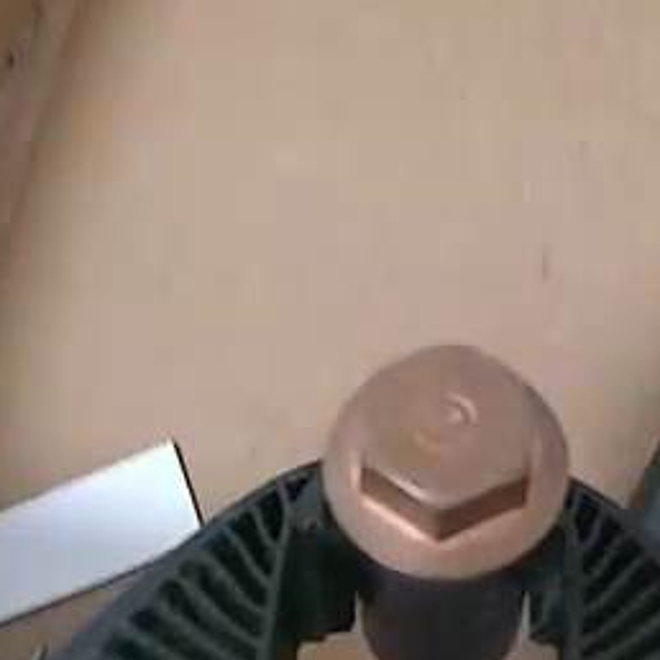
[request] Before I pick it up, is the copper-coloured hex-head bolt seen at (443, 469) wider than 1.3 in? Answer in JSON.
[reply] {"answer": false}
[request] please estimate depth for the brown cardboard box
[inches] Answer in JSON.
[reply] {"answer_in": 9.3}
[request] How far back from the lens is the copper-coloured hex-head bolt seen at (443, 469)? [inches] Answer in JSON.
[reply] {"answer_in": 4.2}
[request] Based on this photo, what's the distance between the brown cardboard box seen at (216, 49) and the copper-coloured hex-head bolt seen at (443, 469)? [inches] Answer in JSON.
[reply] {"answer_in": 6.1}
